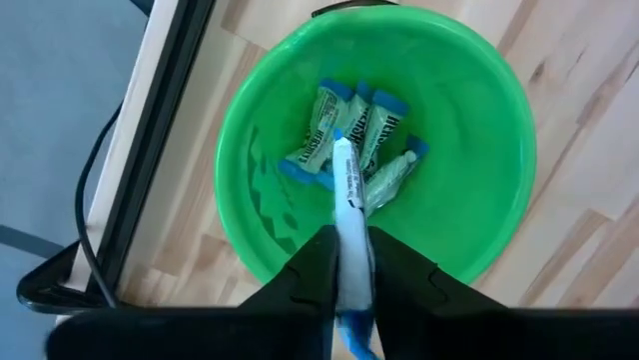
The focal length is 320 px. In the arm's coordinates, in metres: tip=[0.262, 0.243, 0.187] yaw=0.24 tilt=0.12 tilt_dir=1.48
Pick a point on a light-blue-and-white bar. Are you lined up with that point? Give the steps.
Light-blue-and-white bar: pixel (347, 209)
Spot straight below the gripper: (352, 239)
Gap right in the image ≈ -0.002 m
Gap up in the image ≈ 0.012 m
Image right, in the arm's axes = (cos(yaw), sin(yaw)) = (cos(0.24), sin(0.24)) = (0.971, 0.238)
Image up, in the arm's axes = (-sin(yaw), cos(yaw)) = (-0.238, 0.971)
Move = gap right × image right + gap up × image up = -0.002 × (0.971, 0.238) + 0.012 × (-0.238, 0.971) = (-0.005, 0.011) m
New position = tip + move = (0.262, 0.243) + (-0.005, 0.011) = (0.257, 0.254) m
Length of the move = √((-0.005)² + 0.011²) = 0.012 m
Lined up (within 0.02 m)? 0.012 < 0.02, so yes
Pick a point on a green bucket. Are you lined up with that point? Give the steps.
Green bucket: pixel (384, 150)
Spot straight below the gripper: (352, 239)
Gap right in the image ≈ 0.050 m
Gap up in the image ≈ 0.005 m
Image right, in the arm's axes = (cos(yaw), sin(yaw)) = (cos(0.24), sin(0.24)) = (0.971, 0.238)
Image up, in the arm's axes = (-sin(yaw), cos(yaw)) = (-0.238, 0.971)
Move = gap right × image right + gap up × image up = 0.050 × (0.971, 0.238) + 0.005 × (-0.238, 0.971) = (0.047, 0.017) m
New position = tip + move = (0.262, 0.243) + (0.047, 0.017) = (0.309, 0.260) m
Length of the move = √(0.047² + 0.017²) = 0.050 m
Lined up (within 0.02 m)? 0.050 ≥ 0.02, so no
